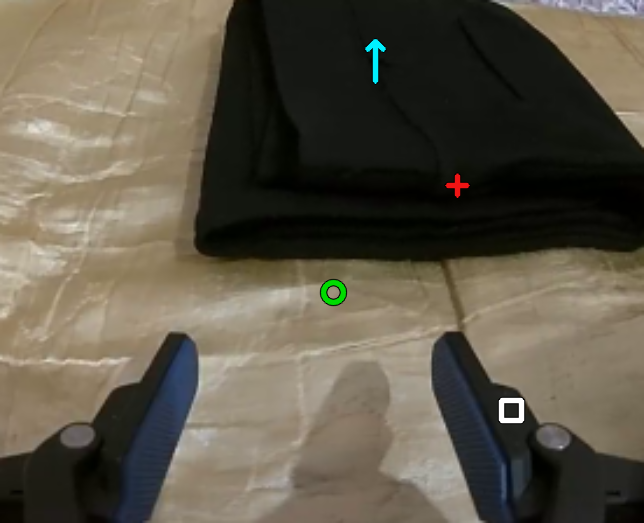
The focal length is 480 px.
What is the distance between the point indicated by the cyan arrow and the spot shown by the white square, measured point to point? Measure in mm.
200

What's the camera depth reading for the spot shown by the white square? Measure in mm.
85

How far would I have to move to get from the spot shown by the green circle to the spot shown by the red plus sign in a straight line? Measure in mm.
59

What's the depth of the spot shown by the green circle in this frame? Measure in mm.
166

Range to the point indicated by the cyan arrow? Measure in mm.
226

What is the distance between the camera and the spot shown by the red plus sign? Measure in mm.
166

